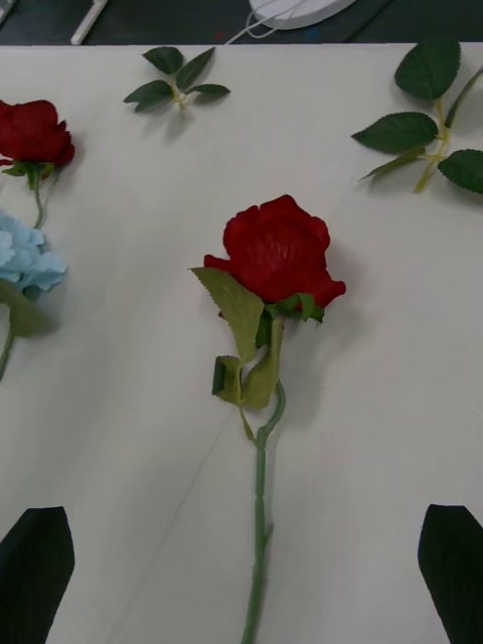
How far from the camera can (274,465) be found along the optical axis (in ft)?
0.81

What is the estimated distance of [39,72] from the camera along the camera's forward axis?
567mm

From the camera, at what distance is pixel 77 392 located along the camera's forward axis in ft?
1.10

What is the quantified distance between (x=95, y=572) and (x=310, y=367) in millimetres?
208

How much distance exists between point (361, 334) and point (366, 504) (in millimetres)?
100

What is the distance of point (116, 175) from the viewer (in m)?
0.41

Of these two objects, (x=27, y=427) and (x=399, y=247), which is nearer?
(x=399, y=247)

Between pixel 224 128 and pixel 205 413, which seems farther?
pixel 224 128

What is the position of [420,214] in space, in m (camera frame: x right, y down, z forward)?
(0.122, -0.072, 0.262)

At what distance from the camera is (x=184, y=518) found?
26.0cm

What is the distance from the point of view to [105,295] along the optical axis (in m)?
0.36

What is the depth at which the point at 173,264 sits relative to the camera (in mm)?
338

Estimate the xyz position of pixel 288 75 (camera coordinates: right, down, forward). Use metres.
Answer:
(0.047, -0.225, 0.356)

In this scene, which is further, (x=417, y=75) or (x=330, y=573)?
(x=417, y=75)

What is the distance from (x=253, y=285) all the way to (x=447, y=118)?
0.18 m

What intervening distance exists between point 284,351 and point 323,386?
36 mm

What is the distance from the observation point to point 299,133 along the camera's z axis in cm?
32.8

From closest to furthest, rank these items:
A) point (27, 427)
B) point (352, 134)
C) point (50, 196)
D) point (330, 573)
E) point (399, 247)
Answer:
point (330, 573), point (399, 247), point (352, 134), point (27, 427), point (50, 196)

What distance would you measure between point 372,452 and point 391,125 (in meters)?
0.23

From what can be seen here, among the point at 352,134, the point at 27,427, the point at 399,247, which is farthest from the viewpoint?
the point at 27,427

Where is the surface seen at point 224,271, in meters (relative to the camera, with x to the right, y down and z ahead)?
(-0.007, -0.032, 0.245)

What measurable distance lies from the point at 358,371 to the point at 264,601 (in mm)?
144

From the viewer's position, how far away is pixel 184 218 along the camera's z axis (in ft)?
1.15
